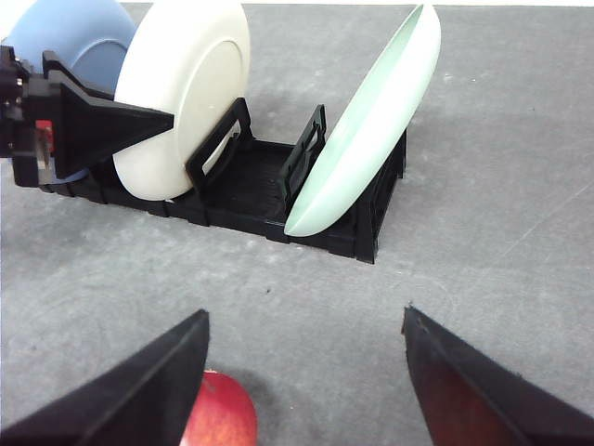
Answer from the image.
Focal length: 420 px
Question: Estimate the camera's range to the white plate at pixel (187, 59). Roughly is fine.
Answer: I'd say 12 inches.

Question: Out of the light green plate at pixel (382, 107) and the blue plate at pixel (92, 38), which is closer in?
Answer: The light green plate is the nearer one.

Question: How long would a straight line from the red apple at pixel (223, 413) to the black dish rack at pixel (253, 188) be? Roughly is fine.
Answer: Around 10 inches.

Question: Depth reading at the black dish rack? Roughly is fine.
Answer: The camera is 17 inches from the black dish rack.

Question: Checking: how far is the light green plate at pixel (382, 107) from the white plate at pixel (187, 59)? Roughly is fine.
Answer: The distance is about 6 inches.

